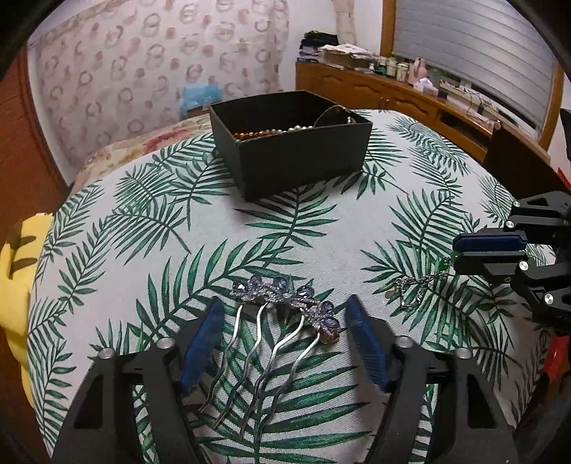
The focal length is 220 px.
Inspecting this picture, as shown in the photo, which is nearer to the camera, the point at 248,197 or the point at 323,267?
the point at 323,267

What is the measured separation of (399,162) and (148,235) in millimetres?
281

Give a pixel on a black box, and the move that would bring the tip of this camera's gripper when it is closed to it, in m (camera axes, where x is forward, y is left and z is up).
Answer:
(303,167), offset (0.045, -0.015, 0.097)

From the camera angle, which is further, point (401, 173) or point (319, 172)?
point (401, 173)

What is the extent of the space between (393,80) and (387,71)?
0.615 feet

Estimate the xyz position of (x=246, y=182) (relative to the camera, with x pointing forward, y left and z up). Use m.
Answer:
(0.163, 0.030, 0.046)

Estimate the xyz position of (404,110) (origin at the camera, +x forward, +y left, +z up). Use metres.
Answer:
(1.049, -0.751, 0.835)

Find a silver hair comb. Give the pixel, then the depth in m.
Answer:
(286, 296), 0.119 m

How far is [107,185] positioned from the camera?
0.694ft

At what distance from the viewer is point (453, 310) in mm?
118

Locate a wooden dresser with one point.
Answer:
(392, 88)

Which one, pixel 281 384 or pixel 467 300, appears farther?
pixel 467 300

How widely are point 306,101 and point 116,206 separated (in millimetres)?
257

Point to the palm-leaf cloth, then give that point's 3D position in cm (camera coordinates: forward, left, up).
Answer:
(321, 231), at (16.1, -2.7, 0.8)

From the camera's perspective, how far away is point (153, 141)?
0.92 m

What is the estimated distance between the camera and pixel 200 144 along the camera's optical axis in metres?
0.25

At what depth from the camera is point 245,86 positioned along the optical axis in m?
1.64

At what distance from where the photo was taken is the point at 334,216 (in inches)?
6.72

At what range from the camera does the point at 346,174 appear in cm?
20.7

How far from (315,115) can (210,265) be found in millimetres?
216

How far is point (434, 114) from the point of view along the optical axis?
884 mm

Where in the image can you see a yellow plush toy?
[14, 278]
